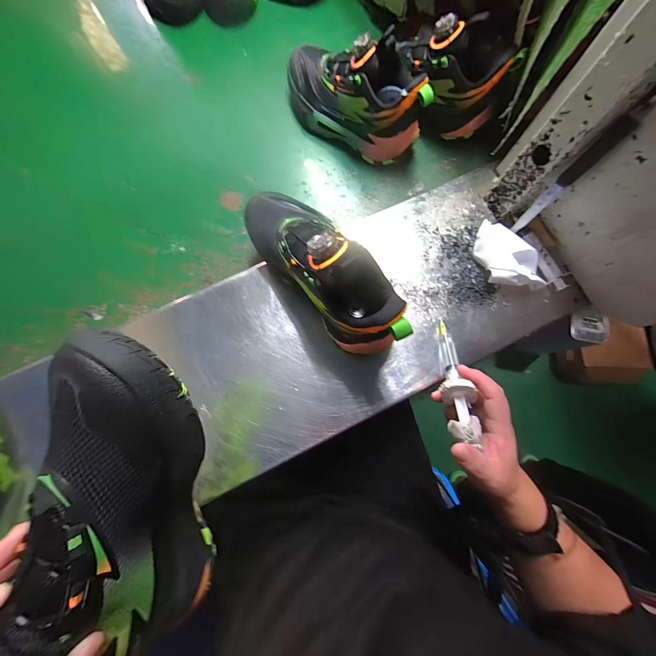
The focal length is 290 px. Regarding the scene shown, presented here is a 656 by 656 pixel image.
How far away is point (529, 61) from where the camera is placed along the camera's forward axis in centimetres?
33.6

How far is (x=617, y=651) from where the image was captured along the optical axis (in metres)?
0.273

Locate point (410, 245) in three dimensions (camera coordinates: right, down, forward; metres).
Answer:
(0.114, -0.114, 0.398)

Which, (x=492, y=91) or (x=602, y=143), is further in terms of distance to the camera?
(x=492, y=91)

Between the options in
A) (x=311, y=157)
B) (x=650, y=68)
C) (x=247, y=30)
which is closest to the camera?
(x=650, y=68)

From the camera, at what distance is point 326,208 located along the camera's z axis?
432 millimetres

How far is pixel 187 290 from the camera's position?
1.342 ft

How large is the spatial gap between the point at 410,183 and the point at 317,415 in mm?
371

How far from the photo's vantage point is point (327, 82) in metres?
0.405

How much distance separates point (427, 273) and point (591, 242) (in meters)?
0.189

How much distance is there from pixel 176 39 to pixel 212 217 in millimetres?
380

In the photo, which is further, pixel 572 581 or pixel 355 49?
pixel 355 49

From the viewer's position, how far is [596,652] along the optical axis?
27.6 centimetres

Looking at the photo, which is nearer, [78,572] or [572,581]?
[78,572]

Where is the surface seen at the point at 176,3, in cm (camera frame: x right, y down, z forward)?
(-26.1, -55.7, 49.4)

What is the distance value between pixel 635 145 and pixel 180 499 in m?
0.487

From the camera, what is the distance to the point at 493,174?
42.0 cm

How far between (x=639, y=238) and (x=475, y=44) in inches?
14.58

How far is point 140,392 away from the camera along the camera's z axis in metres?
0.148

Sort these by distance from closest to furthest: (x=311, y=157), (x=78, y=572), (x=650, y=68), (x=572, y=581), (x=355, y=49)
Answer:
(x=78, y=572)
(x=650, y=68)
(x=572, y=581)
(x=355, y=49)
(x=311, y=157)

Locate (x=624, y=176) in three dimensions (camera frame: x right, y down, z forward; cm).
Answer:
(29.5, -15.1, 28.6)

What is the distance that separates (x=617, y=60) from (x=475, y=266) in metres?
0.206

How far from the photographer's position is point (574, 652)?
0.922 ft
